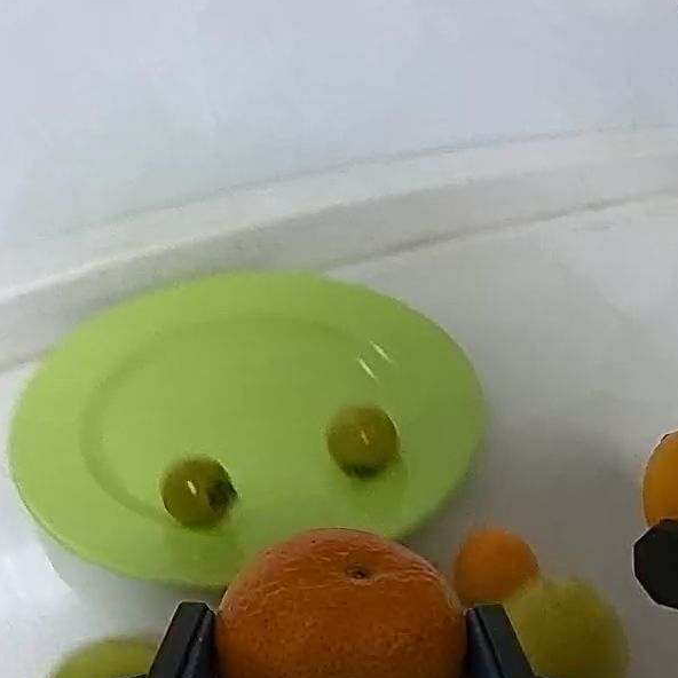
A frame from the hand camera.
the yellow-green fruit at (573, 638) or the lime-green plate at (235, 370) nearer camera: yellow-green fruit
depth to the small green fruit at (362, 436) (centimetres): 29.1
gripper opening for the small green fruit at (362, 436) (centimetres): 2.9
